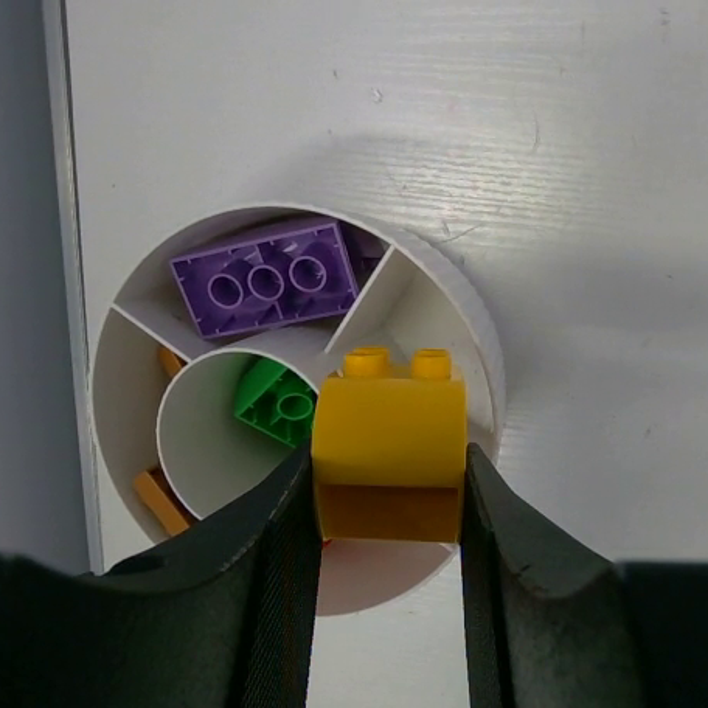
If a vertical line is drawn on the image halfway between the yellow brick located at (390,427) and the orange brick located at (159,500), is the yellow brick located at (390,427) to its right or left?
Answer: Right.
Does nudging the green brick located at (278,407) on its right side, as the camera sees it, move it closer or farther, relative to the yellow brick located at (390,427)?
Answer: Farther.
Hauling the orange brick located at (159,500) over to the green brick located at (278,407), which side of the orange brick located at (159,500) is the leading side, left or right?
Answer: Right.
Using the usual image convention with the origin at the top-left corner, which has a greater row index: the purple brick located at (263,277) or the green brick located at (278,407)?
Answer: The green brick.
